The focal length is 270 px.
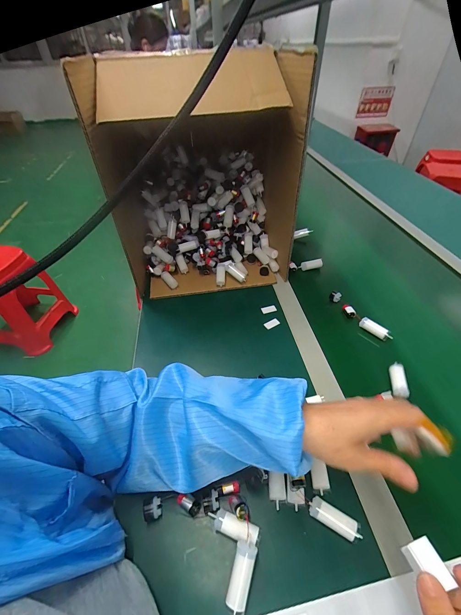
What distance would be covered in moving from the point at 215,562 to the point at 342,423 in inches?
8.17

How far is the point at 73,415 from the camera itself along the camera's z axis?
255 mm

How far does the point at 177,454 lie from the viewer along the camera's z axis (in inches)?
11.98

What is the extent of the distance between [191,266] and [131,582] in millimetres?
533

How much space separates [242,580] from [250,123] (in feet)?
2.601

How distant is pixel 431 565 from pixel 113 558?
0.270 m

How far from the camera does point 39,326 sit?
1.369m

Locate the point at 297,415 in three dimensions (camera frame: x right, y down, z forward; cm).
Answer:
(6.2, 10.0, 24.8)

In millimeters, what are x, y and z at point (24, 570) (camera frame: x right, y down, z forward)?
(-128, 163, 166)

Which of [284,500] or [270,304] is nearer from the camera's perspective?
[284,500]

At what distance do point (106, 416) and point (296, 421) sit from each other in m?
0.200

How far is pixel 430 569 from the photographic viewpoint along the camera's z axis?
0.209 m

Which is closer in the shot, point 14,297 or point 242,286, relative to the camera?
point 242,286

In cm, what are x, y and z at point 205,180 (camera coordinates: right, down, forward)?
(-6.2, -31.2, 65.6)

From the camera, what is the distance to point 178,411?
0.313 meters

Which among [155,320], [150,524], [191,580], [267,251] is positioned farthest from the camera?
[267,251]

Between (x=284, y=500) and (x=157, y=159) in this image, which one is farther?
(x=157, y=159)

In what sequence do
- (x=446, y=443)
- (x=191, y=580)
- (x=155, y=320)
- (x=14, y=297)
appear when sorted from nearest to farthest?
(x=446, y=443)
(x=191, y=580)
(x=155, y=320)
(x=14, y=297)

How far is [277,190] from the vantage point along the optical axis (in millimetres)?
564

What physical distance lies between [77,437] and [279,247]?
52.2 centimetres

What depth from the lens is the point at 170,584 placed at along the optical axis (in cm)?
27.5

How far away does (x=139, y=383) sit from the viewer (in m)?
0.345

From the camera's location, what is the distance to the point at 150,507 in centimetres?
31.0
